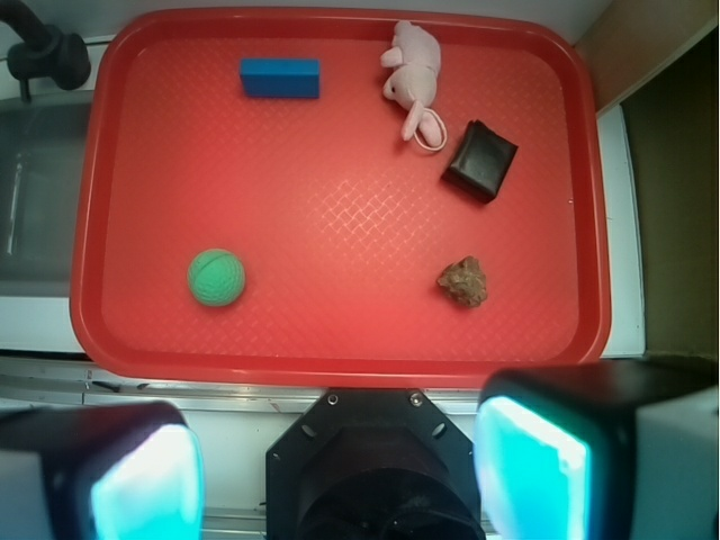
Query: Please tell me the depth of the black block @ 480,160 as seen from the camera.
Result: 0.274 meters
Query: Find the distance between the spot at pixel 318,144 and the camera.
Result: 0.298 meters
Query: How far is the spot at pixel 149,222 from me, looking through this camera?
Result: 0.292 meters
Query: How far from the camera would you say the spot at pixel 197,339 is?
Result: 0.286 meters
